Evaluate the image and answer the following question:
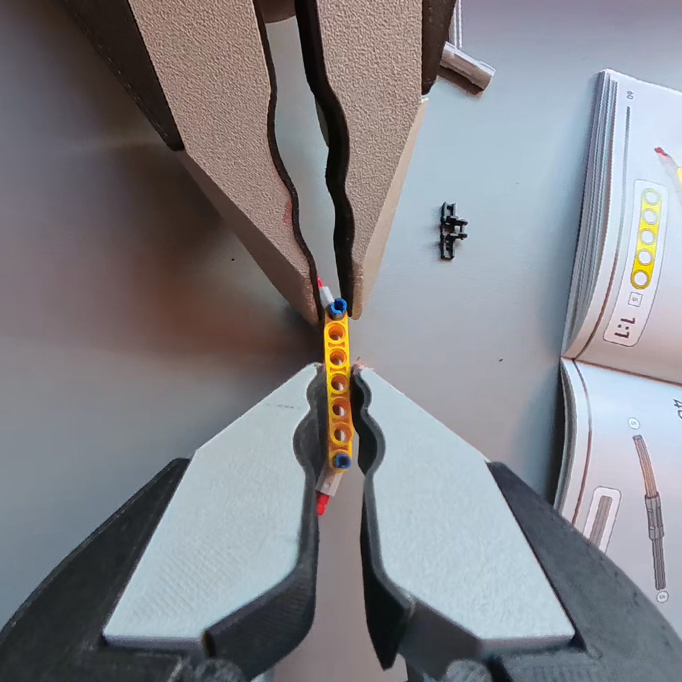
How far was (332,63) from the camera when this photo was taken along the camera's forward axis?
122 millimetres

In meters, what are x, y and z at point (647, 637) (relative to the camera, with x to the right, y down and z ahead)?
(0.041, 0.040, 0.059)

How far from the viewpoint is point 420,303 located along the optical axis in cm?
18.3

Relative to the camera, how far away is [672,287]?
0.590ft

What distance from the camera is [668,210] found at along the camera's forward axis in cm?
18.8

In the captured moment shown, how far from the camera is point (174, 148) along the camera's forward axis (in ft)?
0.40

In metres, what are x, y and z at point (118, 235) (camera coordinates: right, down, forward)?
(-0.076, -0.033, 0.172)

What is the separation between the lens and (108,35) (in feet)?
0.36

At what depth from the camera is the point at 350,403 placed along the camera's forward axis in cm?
14.4

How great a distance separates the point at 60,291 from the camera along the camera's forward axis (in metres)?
0.16

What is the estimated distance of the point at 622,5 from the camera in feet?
0.74

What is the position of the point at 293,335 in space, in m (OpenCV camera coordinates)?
(-0.017, 0.001, 0.173)
